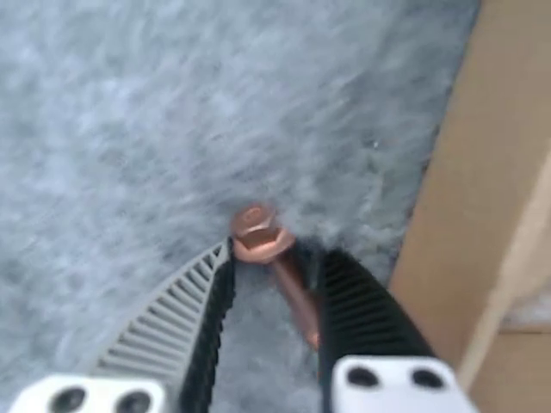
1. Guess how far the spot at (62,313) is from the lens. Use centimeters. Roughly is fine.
It's about 12 cm away.
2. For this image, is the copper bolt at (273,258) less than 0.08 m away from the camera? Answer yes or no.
No.
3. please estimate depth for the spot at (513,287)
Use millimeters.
That's 87 mm.
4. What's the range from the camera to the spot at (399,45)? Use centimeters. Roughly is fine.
About 11 cm.
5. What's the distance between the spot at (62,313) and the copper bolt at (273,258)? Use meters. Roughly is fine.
About 0.07 m.
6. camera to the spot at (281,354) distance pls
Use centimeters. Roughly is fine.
Somewhere near 13 cm.
